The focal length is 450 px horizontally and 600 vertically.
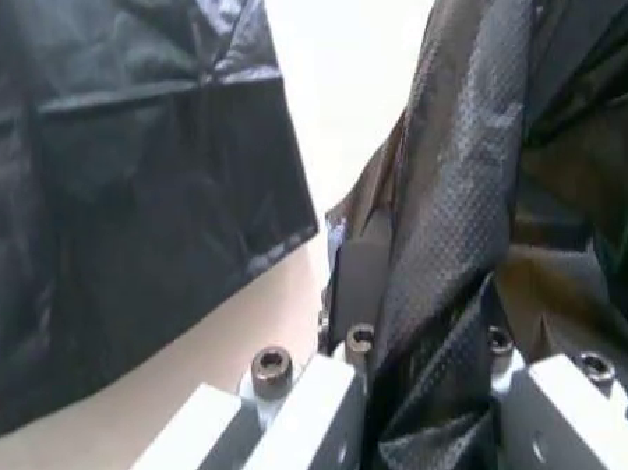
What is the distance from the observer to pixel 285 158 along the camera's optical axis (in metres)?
0.399

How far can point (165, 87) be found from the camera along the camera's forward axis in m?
0.308

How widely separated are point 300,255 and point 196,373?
0.421 ft

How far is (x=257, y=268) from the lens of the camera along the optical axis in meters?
0.361

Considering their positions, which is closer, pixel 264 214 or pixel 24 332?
pixel 24 332

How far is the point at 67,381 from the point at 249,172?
0.163 meters

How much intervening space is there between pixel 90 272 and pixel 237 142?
0.427 feet

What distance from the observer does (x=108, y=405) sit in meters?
0.352

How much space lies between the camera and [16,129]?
0.248 m

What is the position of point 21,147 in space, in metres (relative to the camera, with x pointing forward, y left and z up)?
(0.249, 0.150, 0.034)

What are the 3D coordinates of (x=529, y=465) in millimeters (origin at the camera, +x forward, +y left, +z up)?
(81, -41, -32)

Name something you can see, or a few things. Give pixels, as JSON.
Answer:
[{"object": "bag", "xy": [455, 201]}]

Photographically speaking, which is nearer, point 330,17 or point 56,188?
point 56,188

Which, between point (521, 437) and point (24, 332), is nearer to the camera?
point (521, 437)

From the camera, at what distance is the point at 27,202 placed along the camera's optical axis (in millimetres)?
251

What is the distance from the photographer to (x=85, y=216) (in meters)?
0.267

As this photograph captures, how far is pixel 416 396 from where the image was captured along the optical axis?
8.8 cm

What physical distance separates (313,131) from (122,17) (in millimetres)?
203
